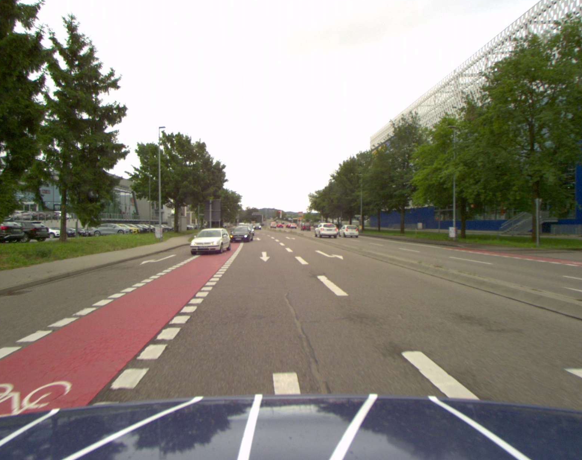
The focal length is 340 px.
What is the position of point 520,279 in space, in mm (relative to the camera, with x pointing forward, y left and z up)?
(10773, -6687, -1442)

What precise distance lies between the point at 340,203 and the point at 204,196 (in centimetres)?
3336

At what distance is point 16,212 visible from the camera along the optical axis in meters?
12.2

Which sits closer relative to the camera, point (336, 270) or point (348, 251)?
point (336, 270)

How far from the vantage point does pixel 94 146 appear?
1799cm

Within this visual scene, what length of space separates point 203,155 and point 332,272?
36748 mm

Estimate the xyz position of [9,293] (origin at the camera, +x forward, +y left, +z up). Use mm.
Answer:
(7986, 7185, -1611)

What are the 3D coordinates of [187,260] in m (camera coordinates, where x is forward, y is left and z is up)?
(16.34, 5.18, -1.49)

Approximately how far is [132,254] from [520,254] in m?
22.0

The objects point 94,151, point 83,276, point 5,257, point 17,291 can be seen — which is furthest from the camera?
point 94,151

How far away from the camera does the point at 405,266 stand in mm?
11961

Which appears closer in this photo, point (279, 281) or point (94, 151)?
point (279, 281)

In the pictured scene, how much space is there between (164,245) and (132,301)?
1970 cm

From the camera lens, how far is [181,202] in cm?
4502

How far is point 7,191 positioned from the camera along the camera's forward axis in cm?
1092

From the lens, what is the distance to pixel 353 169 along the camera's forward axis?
231 feet

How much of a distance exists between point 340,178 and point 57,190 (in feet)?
192

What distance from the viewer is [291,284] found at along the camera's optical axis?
9.36 meters

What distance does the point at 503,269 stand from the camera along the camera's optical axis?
1302 cm

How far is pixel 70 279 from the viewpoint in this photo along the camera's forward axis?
421 inches

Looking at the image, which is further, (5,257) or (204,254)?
(204,254)

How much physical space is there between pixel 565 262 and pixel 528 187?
15882 mm

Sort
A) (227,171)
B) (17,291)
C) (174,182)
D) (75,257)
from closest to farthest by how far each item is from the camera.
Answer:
(17,291) < (75,257) < (174,182) < (227,171)
